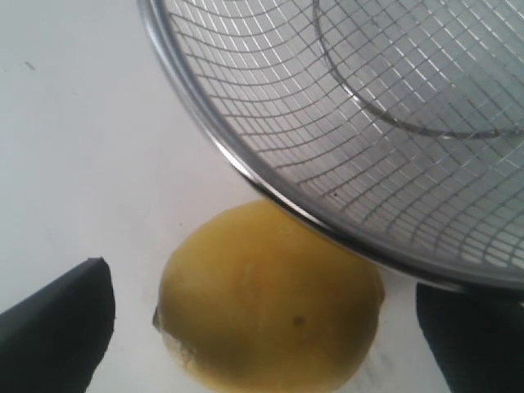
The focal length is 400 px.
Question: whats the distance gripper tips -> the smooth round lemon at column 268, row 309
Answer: 0.7 inches

